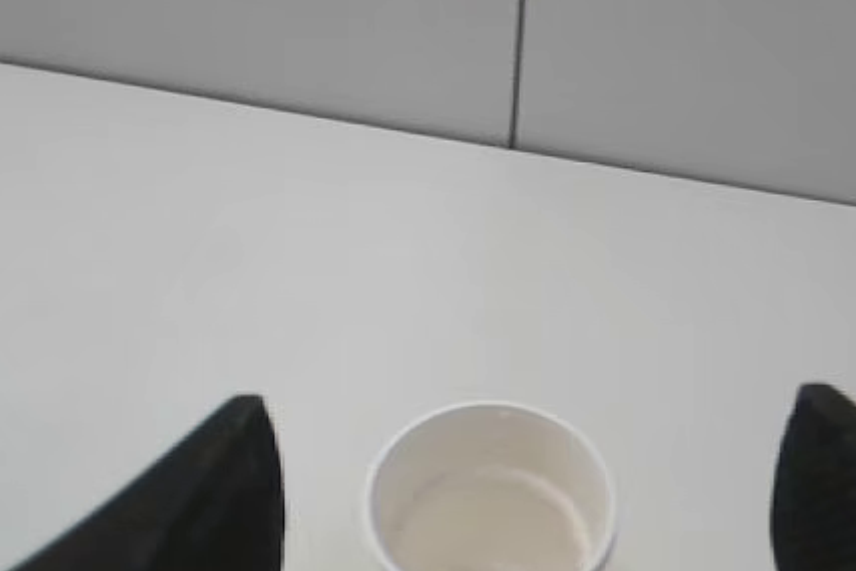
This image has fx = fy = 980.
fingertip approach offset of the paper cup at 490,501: 6.3 in.
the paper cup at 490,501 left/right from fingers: Left 0.5 in.
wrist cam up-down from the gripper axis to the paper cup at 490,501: Down 5.0 in.
